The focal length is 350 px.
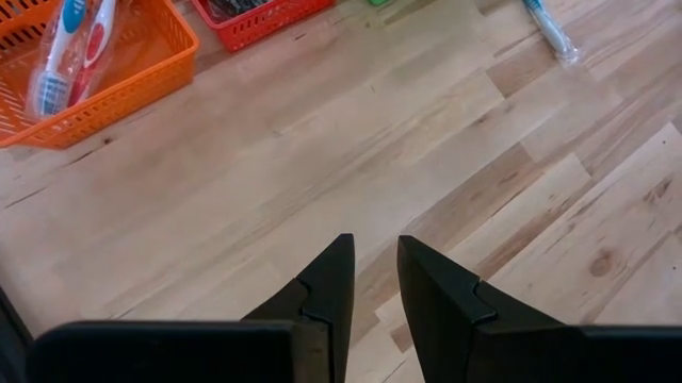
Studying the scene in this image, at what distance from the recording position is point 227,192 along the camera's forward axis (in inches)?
11.67

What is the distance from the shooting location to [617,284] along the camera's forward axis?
1.156ft

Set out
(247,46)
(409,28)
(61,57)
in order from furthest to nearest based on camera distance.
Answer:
(409,28) → (247,46) → (61,57)

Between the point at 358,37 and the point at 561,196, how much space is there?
0.268 metres

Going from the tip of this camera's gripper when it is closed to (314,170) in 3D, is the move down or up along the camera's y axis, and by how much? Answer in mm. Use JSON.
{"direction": "up", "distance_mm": 40}

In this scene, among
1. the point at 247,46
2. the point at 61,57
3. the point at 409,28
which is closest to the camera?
the point at 61,57

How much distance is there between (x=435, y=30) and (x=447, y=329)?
37.4 centimetres

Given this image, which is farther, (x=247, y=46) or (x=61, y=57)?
(x=247, y=46)

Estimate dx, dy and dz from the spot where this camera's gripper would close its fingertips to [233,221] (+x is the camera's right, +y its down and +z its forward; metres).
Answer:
(-0.103, 0.004, 0.183)

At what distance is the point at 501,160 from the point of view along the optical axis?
35.5 centimetres

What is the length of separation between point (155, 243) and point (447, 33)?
1.160 feet

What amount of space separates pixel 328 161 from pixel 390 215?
0.250ft

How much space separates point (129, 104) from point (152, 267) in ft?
0.438

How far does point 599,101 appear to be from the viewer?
395 millimetres

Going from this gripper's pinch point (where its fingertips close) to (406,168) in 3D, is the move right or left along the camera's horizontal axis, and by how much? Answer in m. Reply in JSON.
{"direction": "right", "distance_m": 0.051}

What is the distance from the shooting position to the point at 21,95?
0.905 ft

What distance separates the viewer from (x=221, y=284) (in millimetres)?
281

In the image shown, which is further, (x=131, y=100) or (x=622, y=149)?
(x=622, y=149)

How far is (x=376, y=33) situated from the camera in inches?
14.01

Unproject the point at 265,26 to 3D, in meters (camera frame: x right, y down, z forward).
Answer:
(-0.070, -0.153, 0.312)

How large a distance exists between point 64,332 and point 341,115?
311 millimetres

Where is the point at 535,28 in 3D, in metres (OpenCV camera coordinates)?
(0.224, -0.193, 0.398)

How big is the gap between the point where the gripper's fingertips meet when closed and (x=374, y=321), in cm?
21.1

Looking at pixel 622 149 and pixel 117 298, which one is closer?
pixel 117 298

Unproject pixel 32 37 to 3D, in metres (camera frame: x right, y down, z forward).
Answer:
(-0.255, -0.129, 0.281)

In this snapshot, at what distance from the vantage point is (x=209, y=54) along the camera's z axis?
1.040ft

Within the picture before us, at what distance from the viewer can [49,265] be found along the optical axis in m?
0.260
